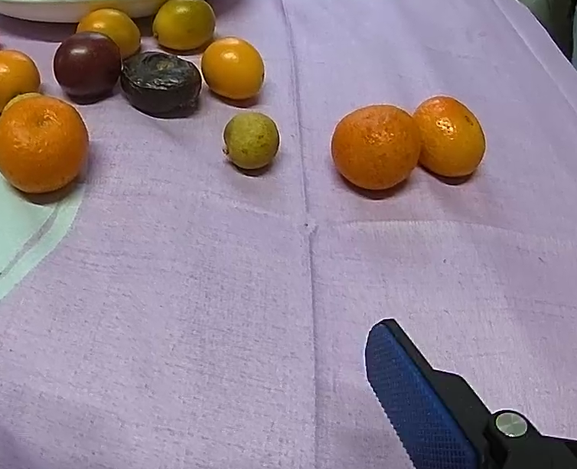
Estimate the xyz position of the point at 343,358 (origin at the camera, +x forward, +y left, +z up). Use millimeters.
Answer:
(172, -22, -46)

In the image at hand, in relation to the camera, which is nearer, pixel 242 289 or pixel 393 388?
pixel 393 388

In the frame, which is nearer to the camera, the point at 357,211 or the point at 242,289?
the point at 242,289

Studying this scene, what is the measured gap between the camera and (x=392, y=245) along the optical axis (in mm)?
210

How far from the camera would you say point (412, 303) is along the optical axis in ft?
0.628

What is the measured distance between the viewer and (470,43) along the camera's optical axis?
35.2 cm

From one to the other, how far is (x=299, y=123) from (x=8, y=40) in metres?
0.218

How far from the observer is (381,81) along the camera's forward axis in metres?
0.293

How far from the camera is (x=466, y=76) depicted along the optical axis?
0.315 m

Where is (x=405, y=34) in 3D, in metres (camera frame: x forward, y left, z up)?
(0.339, -0.098, 0.152)

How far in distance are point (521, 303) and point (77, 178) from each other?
217mm

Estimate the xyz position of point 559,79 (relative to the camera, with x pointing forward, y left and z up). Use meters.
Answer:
(0.352, -0.248, 0.124)

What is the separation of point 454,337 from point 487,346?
0.053 ft

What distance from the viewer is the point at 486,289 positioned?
20.1 cm

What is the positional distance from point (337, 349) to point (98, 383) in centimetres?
8.7

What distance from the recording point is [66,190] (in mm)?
201

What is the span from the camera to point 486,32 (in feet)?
1.224

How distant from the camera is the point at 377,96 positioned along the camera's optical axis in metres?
0.283

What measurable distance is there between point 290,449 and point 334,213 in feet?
0.359

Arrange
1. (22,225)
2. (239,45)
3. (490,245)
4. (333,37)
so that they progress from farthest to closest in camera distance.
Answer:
(333,37)
(239,45)
(490,245)
(22,225)

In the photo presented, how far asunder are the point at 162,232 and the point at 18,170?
0.069 m

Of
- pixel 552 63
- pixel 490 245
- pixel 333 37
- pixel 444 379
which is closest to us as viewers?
pixel 444 379
